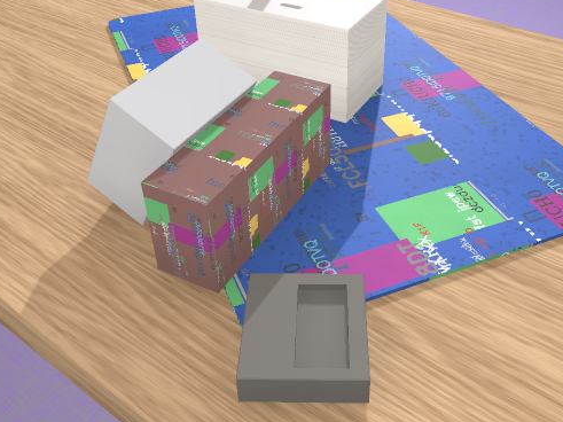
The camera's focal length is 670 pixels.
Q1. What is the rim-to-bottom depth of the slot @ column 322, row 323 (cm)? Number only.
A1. 0.4

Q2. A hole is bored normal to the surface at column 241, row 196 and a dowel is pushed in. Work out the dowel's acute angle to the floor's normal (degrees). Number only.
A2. 90

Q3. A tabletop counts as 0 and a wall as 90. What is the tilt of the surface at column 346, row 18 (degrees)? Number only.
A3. 0

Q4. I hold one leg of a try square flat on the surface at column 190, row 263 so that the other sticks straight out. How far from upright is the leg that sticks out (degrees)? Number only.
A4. 90

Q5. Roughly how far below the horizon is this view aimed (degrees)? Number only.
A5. 39

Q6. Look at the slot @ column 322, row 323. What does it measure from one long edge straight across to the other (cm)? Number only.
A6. 2.5

